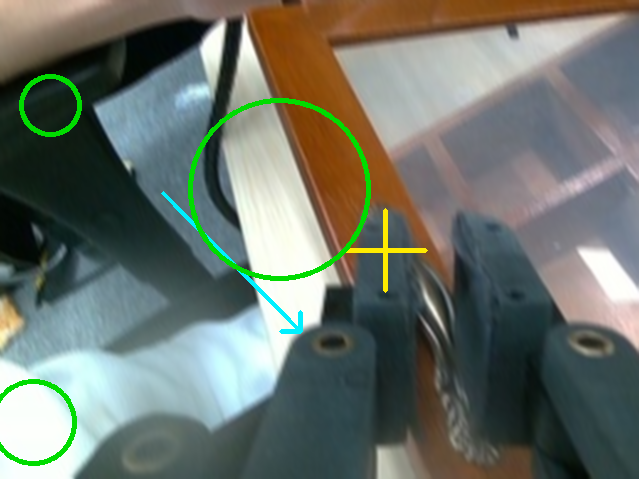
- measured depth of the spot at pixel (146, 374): 40.1 centimeters.
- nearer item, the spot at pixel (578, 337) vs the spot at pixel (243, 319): The spot at pixel (578, 337).
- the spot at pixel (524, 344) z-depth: 7.6 centimeters.
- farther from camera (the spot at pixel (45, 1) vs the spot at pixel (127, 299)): The spot at pixel (127, 299).
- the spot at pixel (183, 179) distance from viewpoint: 175.1 centimeters.
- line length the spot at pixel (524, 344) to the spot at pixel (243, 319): 36.3 centimeters.
